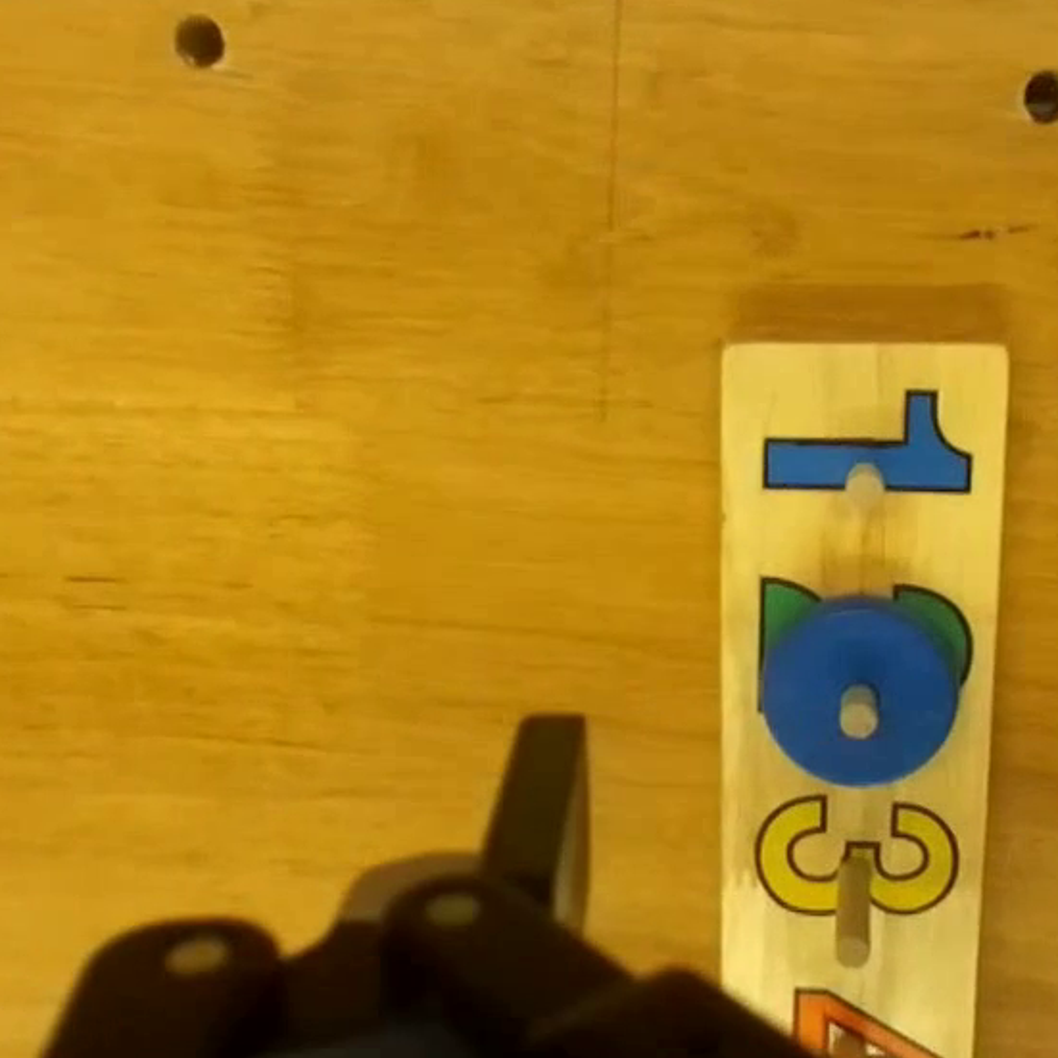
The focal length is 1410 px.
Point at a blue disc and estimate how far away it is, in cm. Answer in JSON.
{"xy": [859, 648], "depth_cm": 26.8}
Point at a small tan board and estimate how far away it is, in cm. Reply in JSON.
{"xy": [859, 423], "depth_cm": 26.9}
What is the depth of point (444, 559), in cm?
29.2
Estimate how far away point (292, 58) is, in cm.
26.9
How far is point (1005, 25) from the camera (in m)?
0.255
